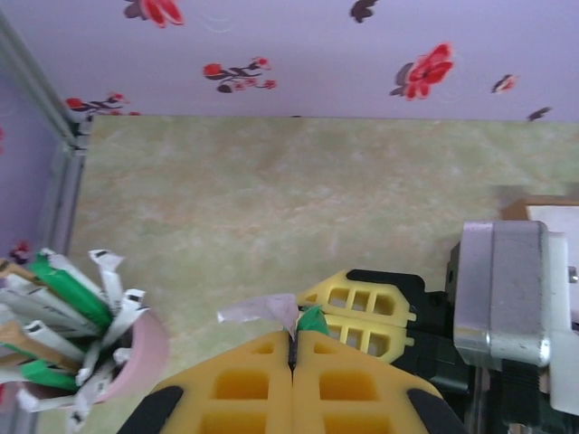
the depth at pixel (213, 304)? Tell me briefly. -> Estimated at 0.506 m.
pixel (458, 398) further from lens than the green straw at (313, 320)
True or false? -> false
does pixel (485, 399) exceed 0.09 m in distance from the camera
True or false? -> true
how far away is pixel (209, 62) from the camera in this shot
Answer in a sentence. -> The depth is 0.532 m.
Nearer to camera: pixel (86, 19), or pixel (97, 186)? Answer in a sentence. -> The nearer one is pixel (86, 19).
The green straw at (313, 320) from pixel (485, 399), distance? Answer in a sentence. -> My estimate is 0.077 m.
